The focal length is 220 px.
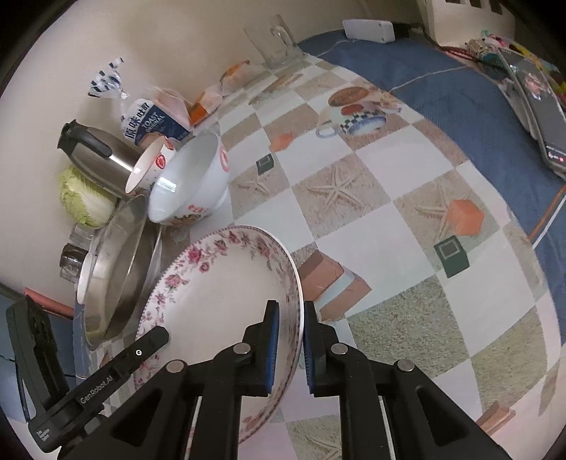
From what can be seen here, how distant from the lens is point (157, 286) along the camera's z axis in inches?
7.64

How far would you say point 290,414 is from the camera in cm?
12.4

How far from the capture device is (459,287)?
105mm

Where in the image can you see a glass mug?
[276, 42]

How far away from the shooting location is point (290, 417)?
123 mm

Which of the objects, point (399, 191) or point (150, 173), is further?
point (150, 173)

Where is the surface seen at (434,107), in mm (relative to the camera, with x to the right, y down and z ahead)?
(155, -149, 151)

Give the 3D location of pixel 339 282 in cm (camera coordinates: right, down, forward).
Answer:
(3.6, 2.3, 14.6)

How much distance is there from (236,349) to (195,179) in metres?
0.220

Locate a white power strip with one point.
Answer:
(368, 30)

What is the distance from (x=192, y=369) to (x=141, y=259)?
0.549 ft

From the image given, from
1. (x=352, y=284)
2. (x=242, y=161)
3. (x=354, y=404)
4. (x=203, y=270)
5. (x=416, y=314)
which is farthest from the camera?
(x=242, y=161)

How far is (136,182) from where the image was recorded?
12.14 inches

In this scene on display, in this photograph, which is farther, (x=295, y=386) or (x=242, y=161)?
(x=242, y=161)

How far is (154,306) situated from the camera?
18.8 centimetres

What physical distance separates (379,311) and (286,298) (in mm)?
61

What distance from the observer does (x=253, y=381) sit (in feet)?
0.216

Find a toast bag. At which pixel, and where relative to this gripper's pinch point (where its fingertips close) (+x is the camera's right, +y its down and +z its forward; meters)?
(155, 120), offset (-0.266, -0.297, 0.191)

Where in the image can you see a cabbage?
(84, 201)

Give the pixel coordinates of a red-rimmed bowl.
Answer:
(148,163)

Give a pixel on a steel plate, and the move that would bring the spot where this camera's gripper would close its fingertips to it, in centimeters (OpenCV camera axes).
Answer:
(113, 279), offset (-28.4, 1.2, 13.9)

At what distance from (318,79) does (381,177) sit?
8.61 inches

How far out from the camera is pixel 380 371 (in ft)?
0.227
